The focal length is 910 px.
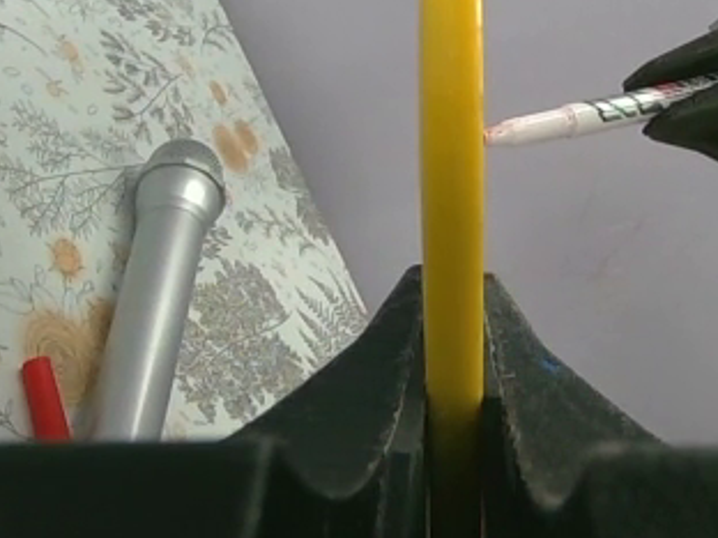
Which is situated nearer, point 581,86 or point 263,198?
point 263,198

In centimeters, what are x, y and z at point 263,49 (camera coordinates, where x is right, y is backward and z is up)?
(-8.5, -81.3, 19.8)

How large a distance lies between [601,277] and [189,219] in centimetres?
38.6

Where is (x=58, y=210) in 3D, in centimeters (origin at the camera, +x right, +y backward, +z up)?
(-14.5, -45.7, 3.0)

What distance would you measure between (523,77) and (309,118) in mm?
194

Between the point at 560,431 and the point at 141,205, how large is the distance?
434 millimetres

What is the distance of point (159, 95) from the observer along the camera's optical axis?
60.2cm

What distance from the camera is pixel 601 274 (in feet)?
2.426

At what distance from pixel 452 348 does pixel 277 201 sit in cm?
61.1

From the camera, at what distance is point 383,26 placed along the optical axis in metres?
0.778

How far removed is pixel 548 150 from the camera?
742 millimetres

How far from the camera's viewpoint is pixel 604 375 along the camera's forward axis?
74.8 cm

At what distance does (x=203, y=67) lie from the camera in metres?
0.682

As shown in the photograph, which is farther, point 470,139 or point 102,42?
point 102,42

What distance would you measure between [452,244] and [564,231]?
67.5cm

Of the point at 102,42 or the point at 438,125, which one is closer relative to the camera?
the point at 438,125

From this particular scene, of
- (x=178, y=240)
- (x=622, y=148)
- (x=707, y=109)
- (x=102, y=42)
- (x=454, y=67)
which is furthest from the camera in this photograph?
(x=622, y=148)

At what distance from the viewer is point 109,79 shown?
1.813 ft

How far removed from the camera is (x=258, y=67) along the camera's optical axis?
81.5 cm

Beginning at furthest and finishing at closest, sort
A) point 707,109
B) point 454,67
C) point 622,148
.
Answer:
point 622,148, point 707,109, point 454,67

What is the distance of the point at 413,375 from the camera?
98 mm

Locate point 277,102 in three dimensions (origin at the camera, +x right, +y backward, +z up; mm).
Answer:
(-72, -812, 150)

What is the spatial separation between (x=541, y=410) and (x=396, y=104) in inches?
28.00
